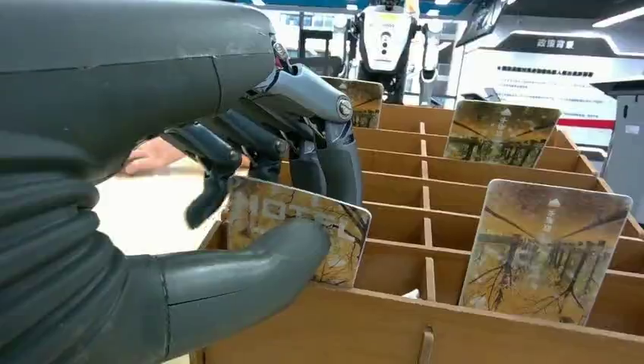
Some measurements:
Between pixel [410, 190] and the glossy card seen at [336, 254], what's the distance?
About 7.3 centimetres
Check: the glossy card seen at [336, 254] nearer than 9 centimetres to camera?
No
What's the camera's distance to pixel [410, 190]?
About 17.4 centimetres
